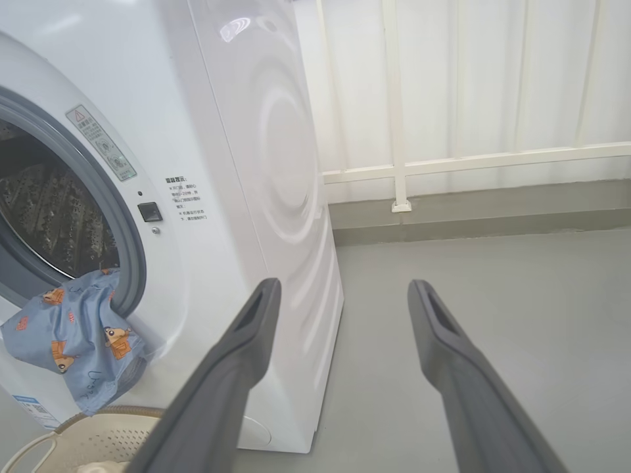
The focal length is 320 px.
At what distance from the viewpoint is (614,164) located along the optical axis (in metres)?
1.145

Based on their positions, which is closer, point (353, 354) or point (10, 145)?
point (10, 145)

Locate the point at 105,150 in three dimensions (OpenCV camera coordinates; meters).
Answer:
(-0.221, -0.090, 0.361)

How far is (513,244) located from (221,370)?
120.0 cm

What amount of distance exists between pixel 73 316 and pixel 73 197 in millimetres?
398

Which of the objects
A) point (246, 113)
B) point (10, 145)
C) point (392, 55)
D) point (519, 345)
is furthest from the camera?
point (392, 55)

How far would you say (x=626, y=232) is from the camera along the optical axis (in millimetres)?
972

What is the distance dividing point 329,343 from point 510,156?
0.946m

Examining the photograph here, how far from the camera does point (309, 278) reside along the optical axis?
612 mm

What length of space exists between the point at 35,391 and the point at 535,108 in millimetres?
1553

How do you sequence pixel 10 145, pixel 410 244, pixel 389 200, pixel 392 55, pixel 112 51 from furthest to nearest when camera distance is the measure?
pixel 389 200, pixel 410 244, pixel 392 55, pixel 10 145, pixel 112 51

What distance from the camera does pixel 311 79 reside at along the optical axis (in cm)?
116.5

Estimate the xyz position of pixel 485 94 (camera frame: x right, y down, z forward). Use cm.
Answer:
(57.9, -48.1, 109.6)

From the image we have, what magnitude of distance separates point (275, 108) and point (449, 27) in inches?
34.07

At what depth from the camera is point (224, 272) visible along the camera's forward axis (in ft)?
1.226

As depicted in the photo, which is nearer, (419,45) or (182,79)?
(182,79)

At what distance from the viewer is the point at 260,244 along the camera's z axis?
1.358ft

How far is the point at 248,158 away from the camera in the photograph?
402 millimetres

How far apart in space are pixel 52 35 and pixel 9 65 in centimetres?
8.9

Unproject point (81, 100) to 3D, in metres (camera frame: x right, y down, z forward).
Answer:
(-0.232, -0.134, 0.341)

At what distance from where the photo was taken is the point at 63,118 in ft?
1.168

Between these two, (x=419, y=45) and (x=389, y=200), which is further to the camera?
(x=389, y=200)

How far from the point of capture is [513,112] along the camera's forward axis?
109.9cm
